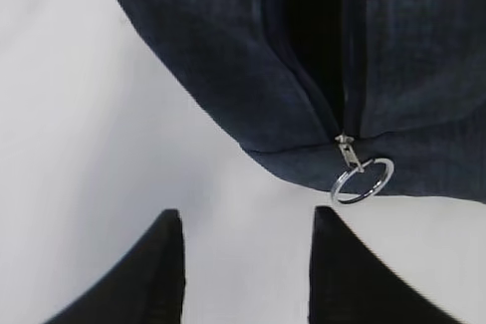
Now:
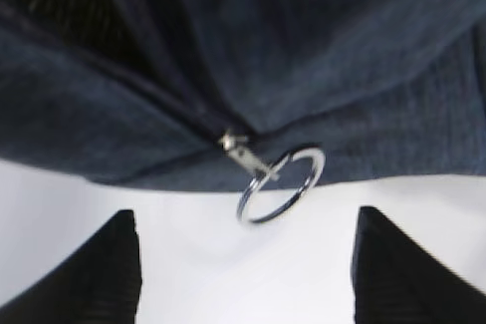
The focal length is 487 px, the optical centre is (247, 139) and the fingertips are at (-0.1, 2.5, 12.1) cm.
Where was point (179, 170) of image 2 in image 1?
[303, 154]
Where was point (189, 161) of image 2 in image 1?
[312, 148]
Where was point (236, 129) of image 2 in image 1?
[349, 131]
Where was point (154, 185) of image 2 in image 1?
[282, 163]
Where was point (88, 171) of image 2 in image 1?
[253, 140]
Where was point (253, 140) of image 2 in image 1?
[356, 141]
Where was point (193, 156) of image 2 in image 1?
[316, 145]
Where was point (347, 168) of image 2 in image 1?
[408, 180]
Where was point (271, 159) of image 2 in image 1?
[362, 158]
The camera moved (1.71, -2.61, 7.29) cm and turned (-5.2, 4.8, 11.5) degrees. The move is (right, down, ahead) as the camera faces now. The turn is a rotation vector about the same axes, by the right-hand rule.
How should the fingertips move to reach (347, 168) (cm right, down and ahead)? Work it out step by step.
Same point in image 1: (408, 180)
Lens distortion: small
Corrected for the turn = (408, 180) rotated by (5.2, -4.8, -11.5) degrees = (364, 107)
Parallax in y = 107 - 168 = -61 px
Pixels from centre = 107 - 139 = -32 px
Depth = (focal length × move down - pixels from centre × move ahead) / parallax = (487 × (-2.61) - (-32) × 7.29) / (-61) = (-1271.07 - (-233.28)) / (-61) = -1037.79 / (-61) = 17.0 cm
Right of the camera = (x - centre x) × depth / focal length = (347 - 247) × 17.0 / 487 = 3.5 cm
Down from the camera = (y - centre y) × depth / focal length = (168 - 139) × 17.0 / 487 = 1.0 cm
Offset = (right, down, depth) - fingertips = (3.5, 1.0, 17.0) - (-0.1, 2.5, 12.1) = (3.6, -1.5, 4.9) cm
Between the fingers? no
